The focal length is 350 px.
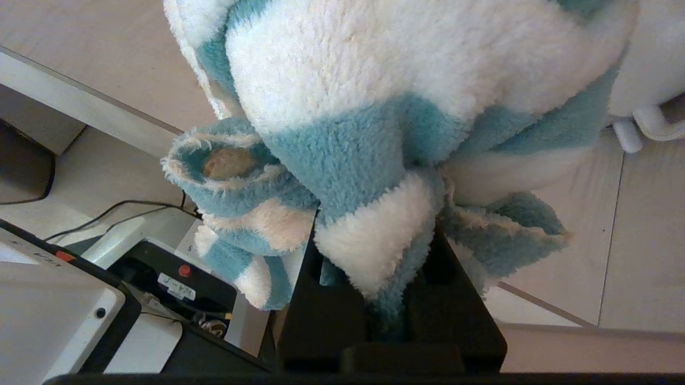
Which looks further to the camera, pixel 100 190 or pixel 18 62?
pixel 100 190

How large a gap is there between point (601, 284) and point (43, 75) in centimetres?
65.9

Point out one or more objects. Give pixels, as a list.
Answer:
- cloth (375,107)

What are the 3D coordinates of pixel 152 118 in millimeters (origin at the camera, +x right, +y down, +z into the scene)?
(-200, -79, 358)

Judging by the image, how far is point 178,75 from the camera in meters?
0.373

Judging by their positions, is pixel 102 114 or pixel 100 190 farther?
pixel 100 190

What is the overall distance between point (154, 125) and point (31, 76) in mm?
167

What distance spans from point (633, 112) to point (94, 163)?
1.466 meters

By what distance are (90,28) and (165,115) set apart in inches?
5.31

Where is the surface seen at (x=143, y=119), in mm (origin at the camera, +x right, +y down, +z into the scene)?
(-211, -79, 361)

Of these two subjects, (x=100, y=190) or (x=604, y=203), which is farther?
(x=100, y=190)

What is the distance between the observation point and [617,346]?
365 millimetres

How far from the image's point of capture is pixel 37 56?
0.361 meters

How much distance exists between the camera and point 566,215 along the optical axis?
40.0 cm

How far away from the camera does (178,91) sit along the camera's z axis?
14.47 inches

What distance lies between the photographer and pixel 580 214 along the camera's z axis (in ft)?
1.323

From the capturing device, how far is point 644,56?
1.187 feet

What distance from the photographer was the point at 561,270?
38.6cm
